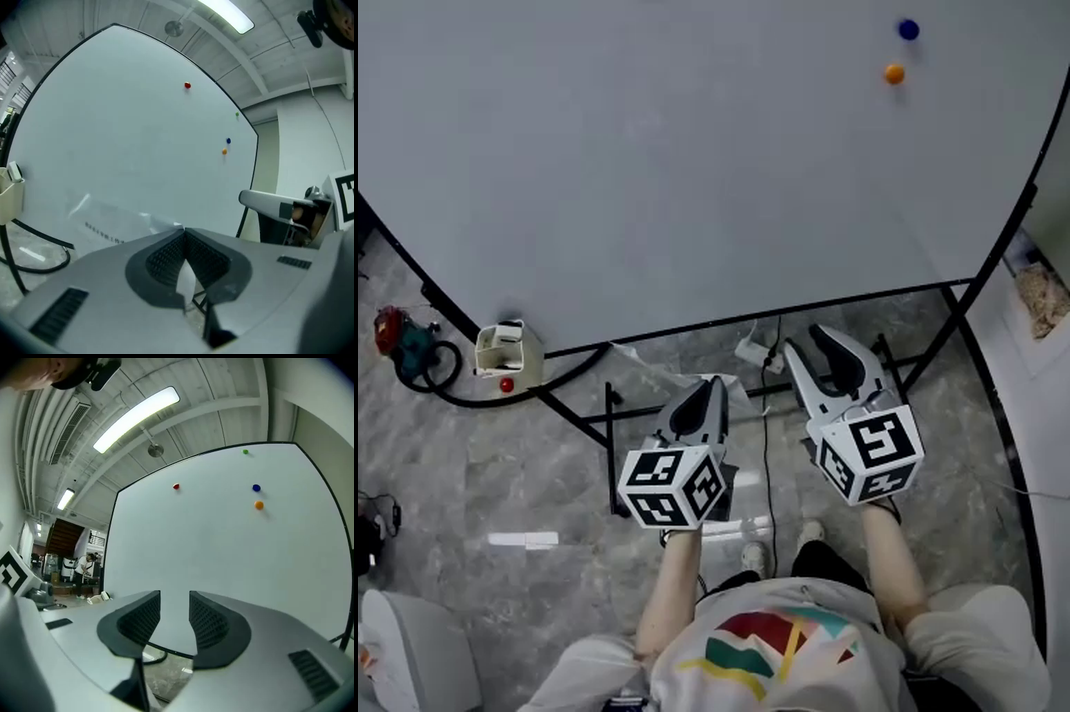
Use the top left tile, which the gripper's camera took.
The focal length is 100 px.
Q: camera to the red magnet at (186, 85) distance pls
A: 37 centimeters
Q: camera to the whiteboard at (122, 123) distance pls
A: 28 centimeters
Q: camera to the spot at pixel (220, 144) distance pls
A: 49 centimeters
Q: camera to the spot at pixel (95, 178) distance pls
A: 26 centimeters
Q: camera to the spot at pixel (146, 193) distance pls
A: 33 centimeters
Q: camera to the spot at pixel (116, 95) distance pls
A: 26 centimeters
Q: Distance between the red magnet at (186, 85) and the spot at pixel (253, 175) please
A: 77 centimeters
